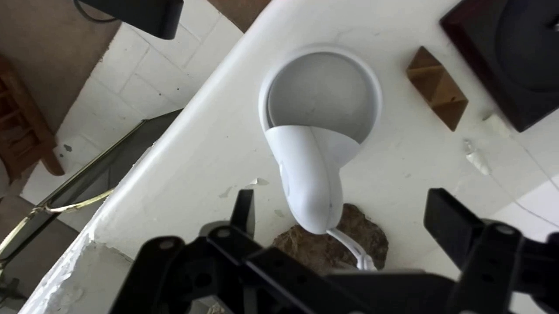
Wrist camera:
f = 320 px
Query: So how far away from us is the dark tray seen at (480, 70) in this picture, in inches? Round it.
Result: 9 inches.
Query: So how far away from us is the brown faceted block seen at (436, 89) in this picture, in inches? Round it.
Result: 9 inches.
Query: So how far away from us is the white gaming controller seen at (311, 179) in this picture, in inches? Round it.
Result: 7 inches.
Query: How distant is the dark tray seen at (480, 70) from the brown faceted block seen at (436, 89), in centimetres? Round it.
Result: 4 centimetres.
